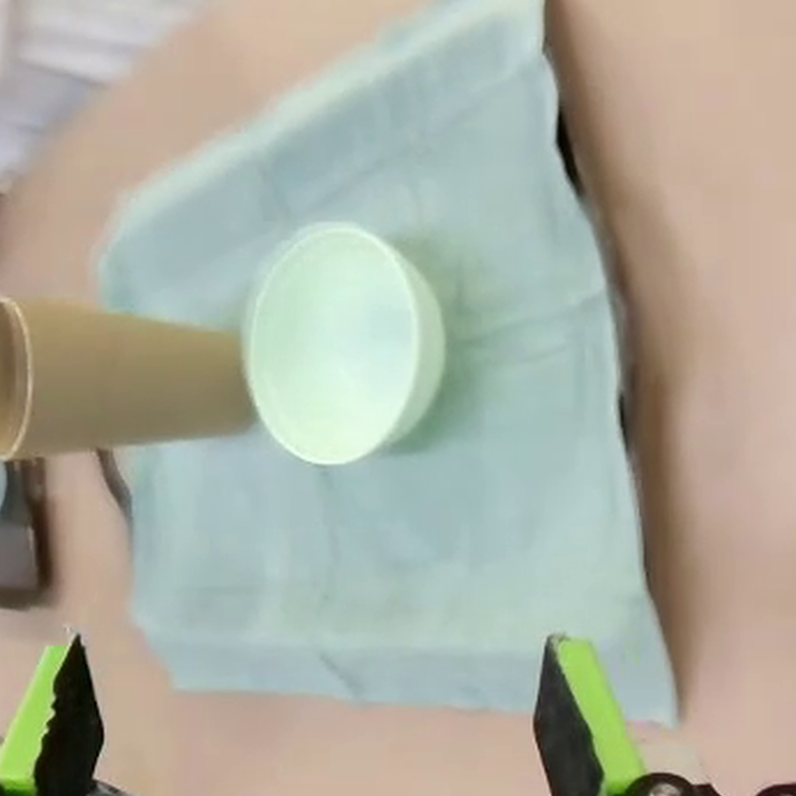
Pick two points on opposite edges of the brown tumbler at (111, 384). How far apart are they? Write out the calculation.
Actual span ≈ 7.3 cm
Opposite edges: (111, 312), (111, 446)
Span in pixels = 446 - 312 = 134 px
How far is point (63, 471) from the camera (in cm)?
73.4
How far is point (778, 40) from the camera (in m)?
0.280
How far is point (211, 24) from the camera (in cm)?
55.9
